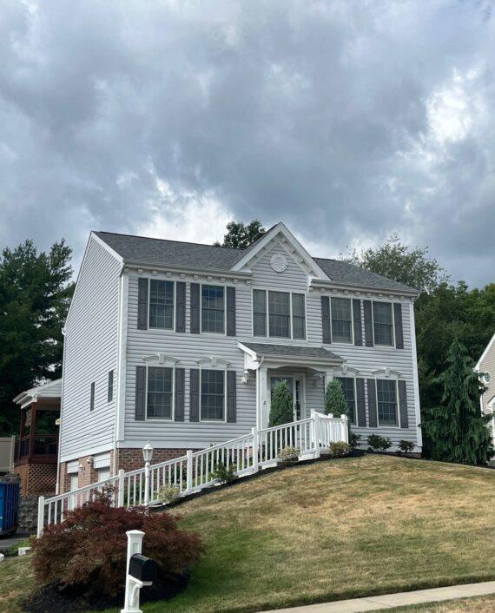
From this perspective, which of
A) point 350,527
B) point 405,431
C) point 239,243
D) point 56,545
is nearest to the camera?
point 56,545

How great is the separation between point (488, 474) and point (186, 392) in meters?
9.55

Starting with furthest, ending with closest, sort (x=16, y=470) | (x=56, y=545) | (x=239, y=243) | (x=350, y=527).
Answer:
(x=239, y=243)
(x=16, y=470)
(x=350, y=527)
(x=56, y=545)

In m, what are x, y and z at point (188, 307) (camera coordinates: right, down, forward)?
(-1.88, 0.04, 24.12)

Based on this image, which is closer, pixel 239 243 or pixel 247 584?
pixel 247 584

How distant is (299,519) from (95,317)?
1444cm

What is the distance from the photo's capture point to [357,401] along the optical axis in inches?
1003

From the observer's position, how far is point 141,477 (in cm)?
1764

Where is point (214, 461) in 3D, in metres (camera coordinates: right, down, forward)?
(-0.90, 4.29, 20.80)

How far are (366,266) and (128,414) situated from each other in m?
30.0

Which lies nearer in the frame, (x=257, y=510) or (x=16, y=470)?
(x=257, y=510)

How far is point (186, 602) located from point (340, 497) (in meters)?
6.08

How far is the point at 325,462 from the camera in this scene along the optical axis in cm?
1939

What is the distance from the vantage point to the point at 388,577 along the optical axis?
10445mm

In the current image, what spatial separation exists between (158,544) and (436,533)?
490 cm

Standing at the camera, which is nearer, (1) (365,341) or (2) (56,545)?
(2) (56,545)

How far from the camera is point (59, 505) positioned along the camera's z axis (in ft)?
81.4

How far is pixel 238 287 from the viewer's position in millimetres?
25031

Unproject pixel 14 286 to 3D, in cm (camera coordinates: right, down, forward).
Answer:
(-1484, -130, 4781)

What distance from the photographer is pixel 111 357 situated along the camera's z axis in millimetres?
23719

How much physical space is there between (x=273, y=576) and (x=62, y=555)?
310cm

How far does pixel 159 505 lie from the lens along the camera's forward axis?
17984 millimetres

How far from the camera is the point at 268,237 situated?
25734 mm
